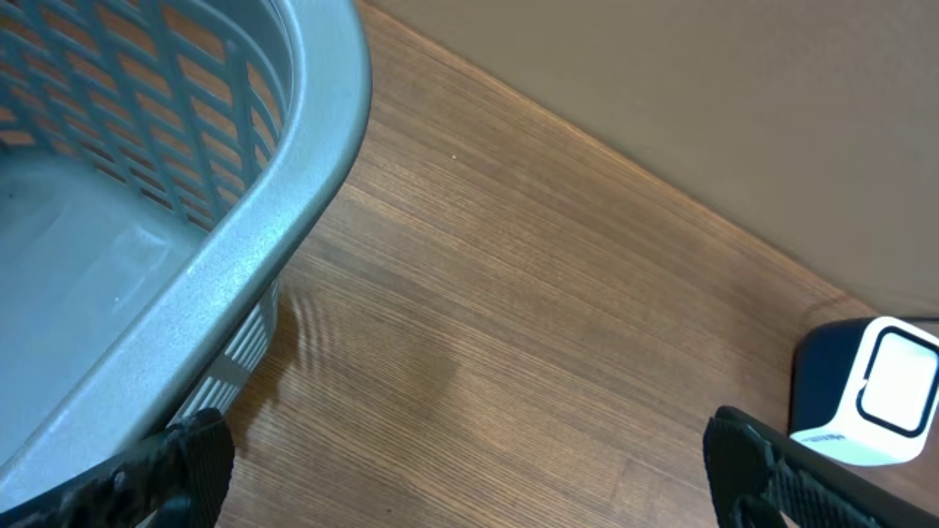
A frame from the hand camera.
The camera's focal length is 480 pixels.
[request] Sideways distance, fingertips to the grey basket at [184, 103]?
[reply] Left 12.3 cm.
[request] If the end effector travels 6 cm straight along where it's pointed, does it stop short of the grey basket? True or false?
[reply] True.
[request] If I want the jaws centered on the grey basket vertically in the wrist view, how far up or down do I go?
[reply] Up 4.5 cm.
